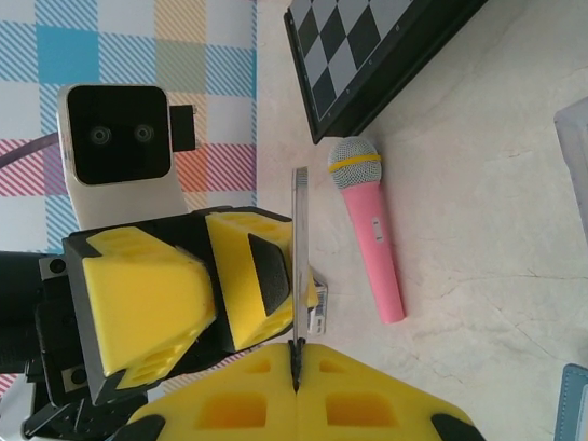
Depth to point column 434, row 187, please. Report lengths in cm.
roughly 35.4 centimetres
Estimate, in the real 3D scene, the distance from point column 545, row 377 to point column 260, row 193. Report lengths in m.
roughly 0.529 metres
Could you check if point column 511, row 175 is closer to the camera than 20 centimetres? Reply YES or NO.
NO
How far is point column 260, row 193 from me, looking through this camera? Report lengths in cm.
roughly 73.2 centimetres
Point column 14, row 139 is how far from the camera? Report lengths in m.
roughly 0.634 metres
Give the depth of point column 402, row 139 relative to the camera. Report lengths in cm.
roughly 38.5 centimetres
